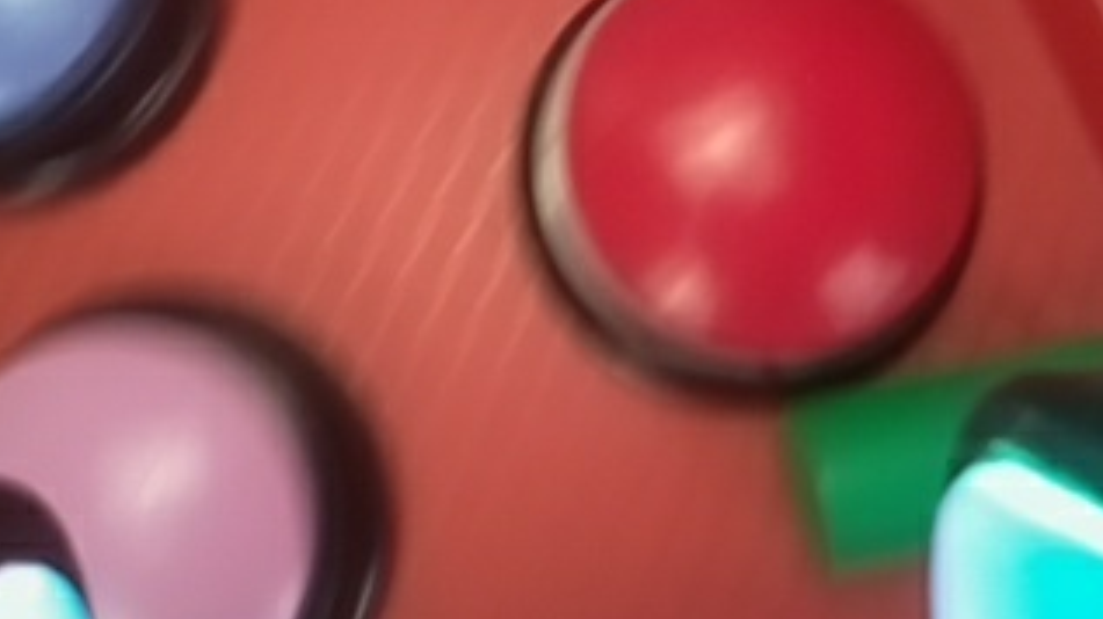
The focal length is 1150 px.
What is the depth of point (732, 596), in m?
0.214
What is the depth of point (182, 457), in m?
0.202
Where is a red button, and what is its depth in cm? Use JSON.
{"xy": [749, 140], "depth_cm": 19.3}
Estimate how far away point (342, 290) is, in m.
0.231
